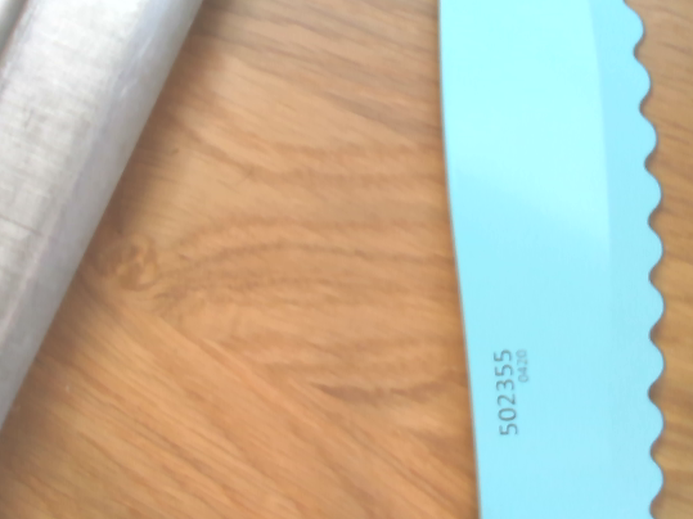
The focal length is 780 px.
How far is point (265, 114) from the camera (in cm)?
14.0
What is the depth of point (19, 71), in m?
0.126
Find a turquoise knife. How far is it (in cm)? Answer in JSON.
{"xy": [549, 138], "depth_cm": 13.7}
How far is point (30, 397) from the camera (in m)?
0.140
